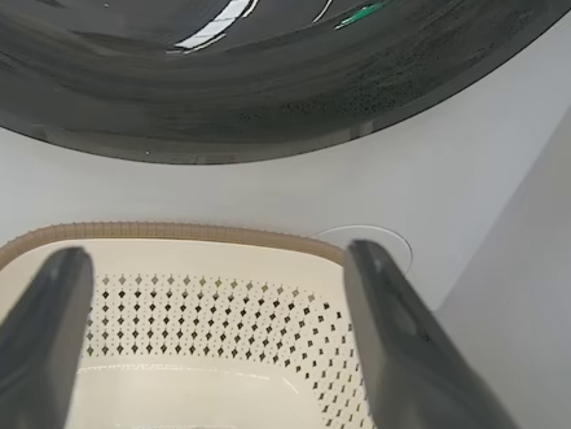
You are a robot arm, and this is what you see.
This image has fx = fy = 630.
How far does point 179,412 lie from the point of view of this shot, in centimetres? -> 49.4cm
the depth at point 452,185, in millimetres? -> 452mm
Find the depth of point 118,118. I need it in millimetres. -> 385mm
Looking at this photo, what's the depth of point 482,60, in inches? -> 14.8in
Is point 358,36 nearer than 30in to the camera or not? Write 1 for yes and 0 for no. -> 1
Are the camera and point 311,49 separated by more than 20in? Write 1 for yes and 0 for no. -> 0
